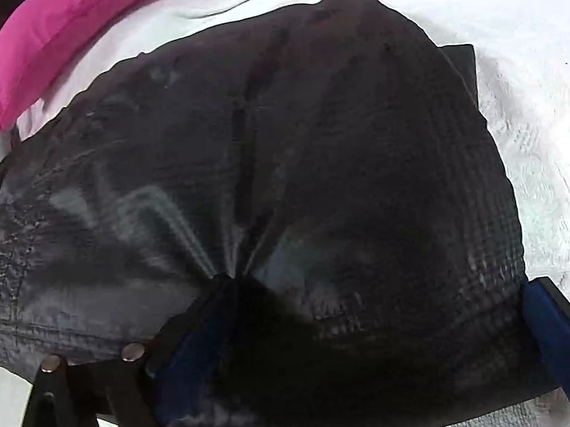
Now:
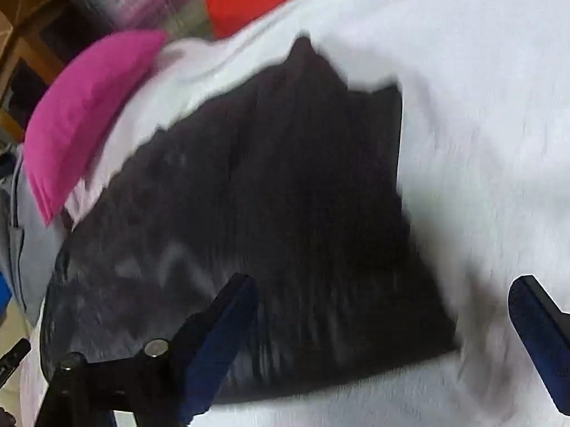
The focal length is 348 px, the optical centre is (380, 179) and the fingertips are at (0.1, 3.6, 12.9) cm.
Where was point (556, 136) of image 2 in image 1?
out of view
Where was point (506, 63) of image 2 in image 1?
out of view
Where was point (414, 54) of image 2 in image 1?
[476, 35]
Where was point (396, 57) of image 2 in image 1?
[454, 33]
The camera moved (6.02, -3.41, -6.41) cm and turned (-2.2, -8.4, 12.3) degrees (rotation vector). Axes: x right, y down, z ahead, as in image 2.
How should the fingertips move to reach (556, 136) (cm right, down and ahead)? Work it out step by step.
In image 1: out of view, so can't triangulate
Depth by eye ≈ 22.2 cm
Right of the camera ≈ 12.4 cm
Down from the camera ≈ -3.0 cm
From the fingertips = (right, down, depth) − fingertips = (12.4, -3.0, 22.2) − (0.1, 3.6, 12.9) = (12.3, -6.6, 9.3) cm
Between the fingers? no
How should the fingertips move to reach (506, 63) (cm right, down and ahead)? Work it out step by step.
In image 1: out of view, so can't triangulate
Depth by eye ≈ 27.6 cm
Right of the camera ≈ 10.9 cm
Down from the camera ≈ -10.0 cm
From the fingertips = (right, down, depth) − fingertips = (10.9, -10.0, 27.6) − (0.1, 3.6, 12.9) = (10.8, -13.6, 14.7) cm
Between the fingers? no
